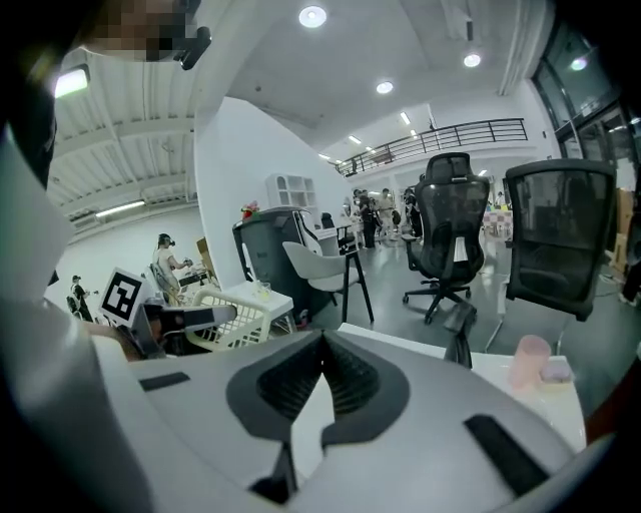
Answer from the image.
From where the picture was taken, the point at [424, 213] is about 32.9 inches away.
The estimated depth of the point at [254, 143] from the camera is 86.6 inches.
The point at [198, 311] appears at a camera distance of 6.0 inches.
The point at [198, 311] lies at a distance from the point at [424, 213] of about 43.5 inches.
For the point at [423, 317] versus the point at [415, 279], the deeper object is the point at [415, 279].
